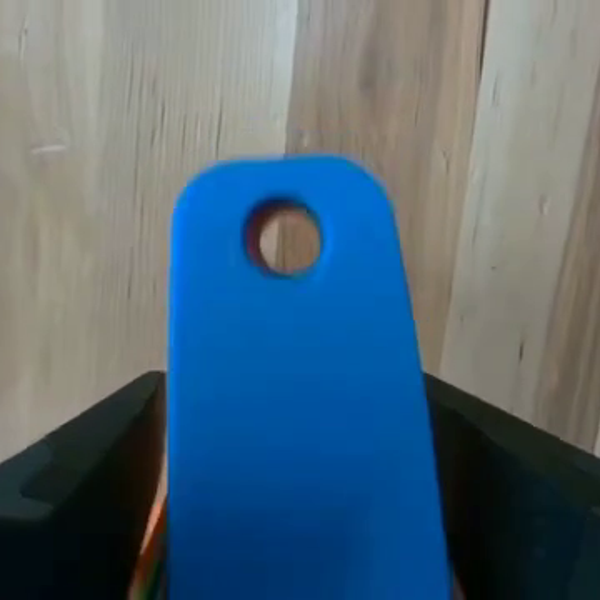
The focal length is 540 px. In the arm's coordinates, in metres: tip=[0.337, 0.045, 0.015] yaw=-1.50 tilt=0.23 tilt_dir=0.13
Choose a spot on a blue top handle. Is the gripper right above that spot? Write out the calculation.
Blue top handle: at (290, 419)
Spot straight below the gripper: (293, 399)
Gap right in the picture ≈ -0.002 m
Gap up in the picture ≈ 0.008 m (measured parallel to the ground, though from here the point appears below the landing spot)
Picture right, in the arm's axes = (cos(yaw), sin(yaw)) = (cos(-1.50), sin(-1.50)) = (0.071, -0.997)
Picture up, in the arm's axes = (-sin(yaw), cos(yaw)) = (0.997, 0.071)
Move = gap right * picture right + gap up * picture up = -0.002 * (0.071, -0.997) + 0.008 * (0.997, 0.071) = (0.008, 0.003) m
New position = tip + move = (0.337, 0.045) + (0.008, 0.003) = (0.345, 0.048) m
Length of the move = sqrt(0.008^2 + 0.003^2) = 0.009 m
Lined up (within 0.02 m)? 0.009 < 0.02, so yes
